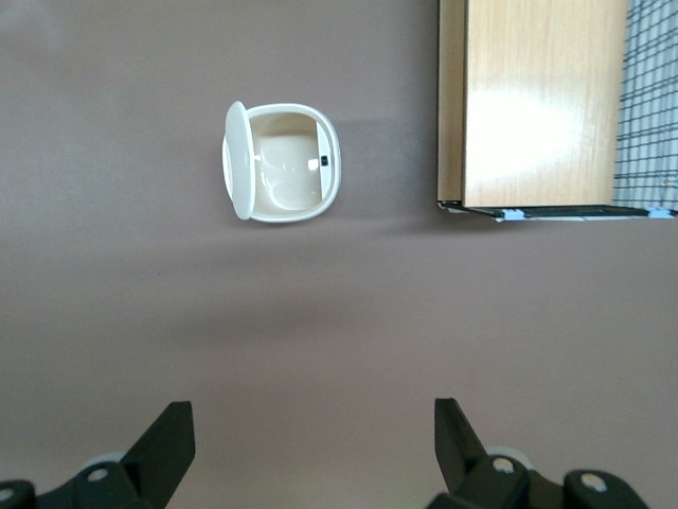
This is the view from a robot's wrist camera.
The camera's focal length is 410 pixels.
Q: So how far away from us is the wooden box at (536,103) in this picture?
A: ~41.1 cm
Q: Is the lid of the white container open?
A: Yes, it's open.
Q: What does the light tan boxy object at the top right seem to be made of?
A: Wood, or a wood-look board.
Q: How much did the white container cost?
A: The photo can't tell me its price.
